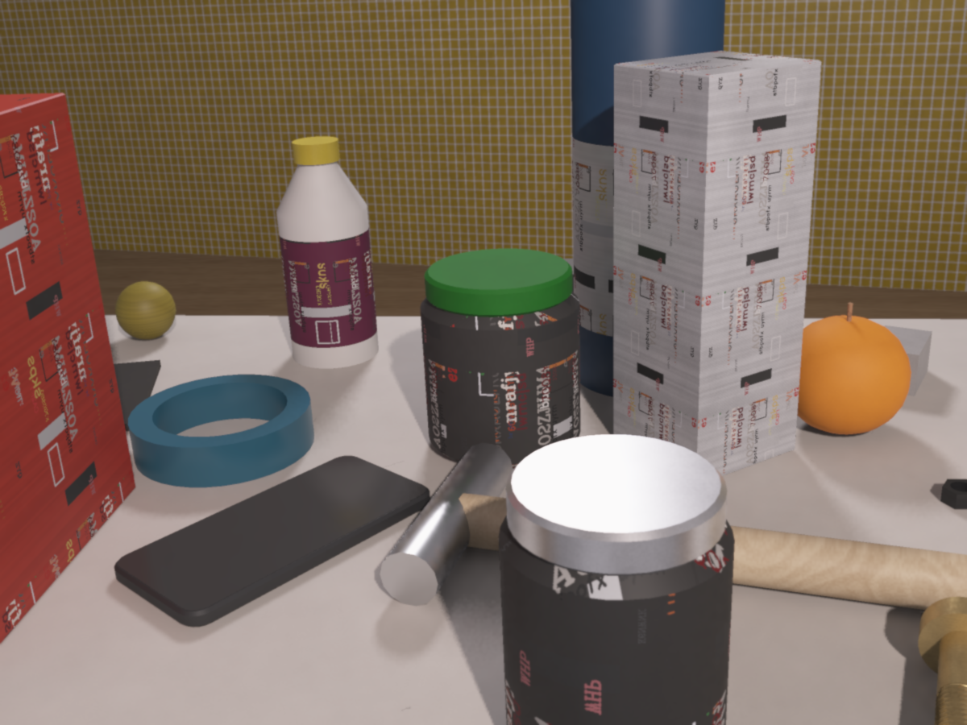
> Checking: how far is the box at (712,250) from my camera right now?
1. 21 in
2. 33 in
1
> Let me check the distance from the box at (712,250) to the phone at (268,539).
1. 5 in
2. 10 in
2
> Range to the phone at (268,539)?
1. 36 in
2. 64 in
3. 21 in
3
